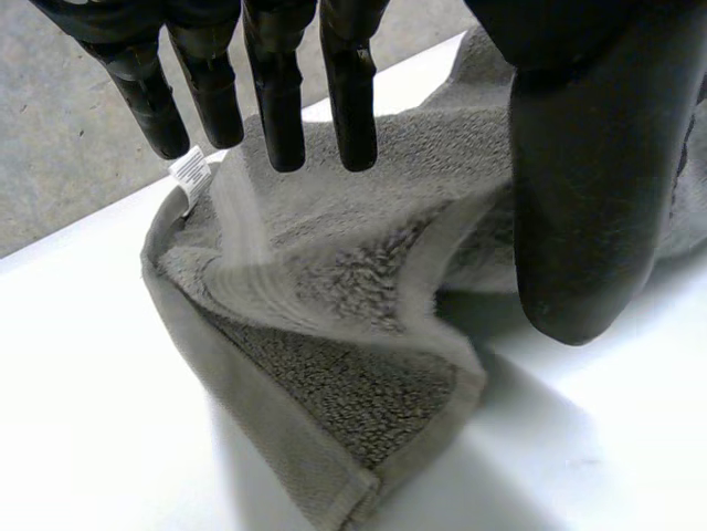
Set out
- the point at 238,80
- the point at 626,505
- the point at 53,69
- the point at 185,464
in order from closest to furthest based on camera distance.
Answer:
the point at 626,505 < the point at 185,464 < the point at 53,69 < the point at 238,80

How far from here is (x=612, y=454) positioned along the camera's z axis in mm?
193

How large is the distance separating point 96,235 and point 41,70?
0.23 meters

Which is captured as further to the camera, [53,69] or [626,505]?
[53,69]

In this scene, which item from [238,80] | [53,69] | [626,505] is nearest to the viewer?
[626,505]

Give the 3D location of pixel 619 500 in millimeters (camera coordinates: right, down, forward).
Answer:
(110, 96, 179)

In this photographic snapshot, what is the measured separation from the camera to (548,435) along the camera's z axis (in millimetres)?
206

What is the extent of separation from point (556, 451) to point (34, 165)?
67.8cm

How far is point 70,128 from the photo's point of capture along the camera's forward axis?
579 millimetres

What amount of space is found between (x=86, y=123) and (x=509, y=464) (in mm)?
651

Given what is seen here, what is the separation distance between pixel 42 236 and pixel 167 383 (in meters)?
0.46

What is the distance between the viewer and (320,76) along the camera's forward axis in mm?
716

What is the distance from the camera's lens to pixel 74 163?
1.947ft

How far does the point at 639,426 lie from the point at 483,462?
2.88 inches

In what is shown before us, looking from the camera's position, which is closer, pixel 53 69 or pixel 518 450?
pixel 518 450

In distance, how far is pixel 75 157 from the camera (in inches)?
23.30

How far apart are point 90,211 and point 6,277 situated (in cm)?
15.5

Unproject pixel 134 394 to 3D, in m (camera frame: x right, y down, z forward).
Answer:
(-0.148, 0.084, 0.289)

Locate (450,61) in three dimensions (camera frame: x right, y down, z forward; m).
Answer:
(0.151, -0.328, 0.681)

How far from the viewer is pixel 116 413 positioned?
283 mm

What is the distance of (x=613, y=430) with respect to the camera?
0.20 m

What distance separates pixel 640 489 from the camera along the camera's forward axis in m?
0.18

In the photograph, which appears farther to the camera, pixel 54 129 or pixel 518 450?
pixel 54 129
